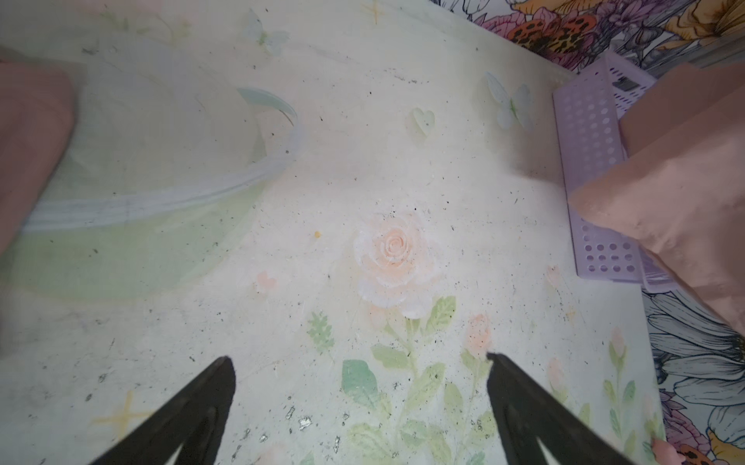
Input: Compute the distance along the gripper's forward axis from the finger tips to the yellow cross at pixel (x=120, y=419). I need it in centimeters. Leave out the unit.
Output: 4.2
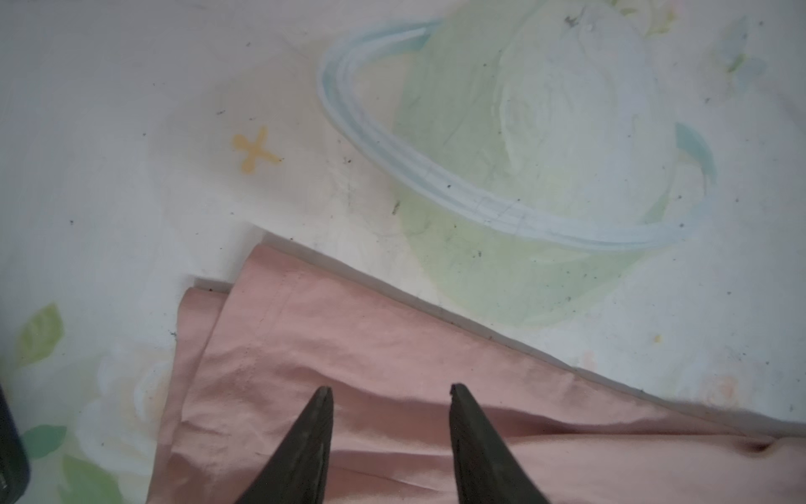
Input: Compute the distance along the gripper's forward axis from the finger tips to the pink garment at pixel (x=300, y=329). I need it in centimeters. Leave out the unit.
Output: 6.3
